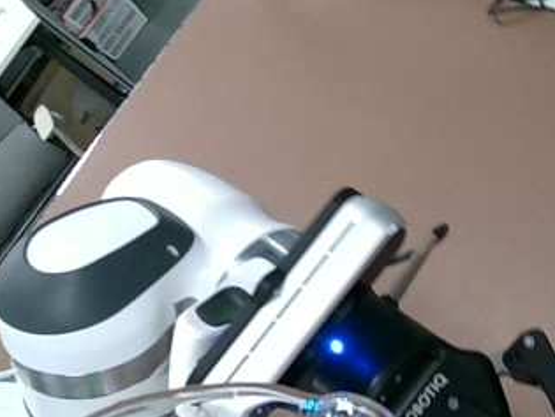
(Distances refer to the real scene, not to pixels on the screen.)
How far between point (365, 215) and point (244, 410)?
0.152 metres

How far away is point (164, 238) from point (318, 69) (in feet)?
1.852

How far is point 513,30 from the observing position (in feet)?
2.303

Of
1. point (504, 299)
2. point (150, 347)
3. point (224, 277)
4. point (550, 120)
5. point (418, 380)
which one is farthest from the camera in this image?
point (550, 120)

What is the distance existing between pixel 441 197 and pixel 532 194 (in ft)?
0.308

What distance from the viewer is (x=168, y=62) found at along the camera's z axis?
4.063 feet

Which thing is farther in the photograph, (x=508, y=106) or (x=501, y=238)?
(x=508, y=106)

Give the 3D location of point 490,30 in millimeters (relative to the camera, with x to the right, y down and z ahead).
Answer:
(223, -185, 724)

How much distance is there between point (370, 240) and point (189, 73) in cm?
93.3

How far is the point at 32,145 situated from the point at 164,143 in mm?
1104

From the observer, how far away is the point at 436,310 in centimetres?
59.3

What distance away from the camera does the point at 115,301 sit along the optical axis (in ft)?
1.216

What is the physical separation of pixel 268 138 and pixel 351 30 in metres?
0.173

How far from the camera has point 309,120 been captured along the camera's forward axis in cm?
86.5

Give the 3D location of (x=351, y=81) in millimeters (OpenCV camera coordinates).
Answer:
(91, -152, 846)

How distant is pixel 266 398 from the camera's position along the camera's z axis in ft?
0.481

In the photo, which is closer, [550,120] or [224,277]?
[224,277]

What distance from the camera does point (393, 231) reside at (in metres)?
0.282

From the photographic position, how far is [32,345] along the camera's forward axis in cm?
37.2

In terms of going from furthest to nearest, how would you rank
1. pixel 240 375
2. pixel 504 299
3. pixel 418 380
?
pixel 504 299 > pixel 418 380 > pixel 240 375

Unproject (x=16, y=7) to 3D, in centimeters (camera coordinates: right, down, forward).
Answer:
(-84.6, -64.7, 233.0)

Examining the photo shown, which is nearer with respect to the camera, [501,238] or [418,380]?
[418,380]

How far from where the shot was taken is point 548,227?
21.99 inches
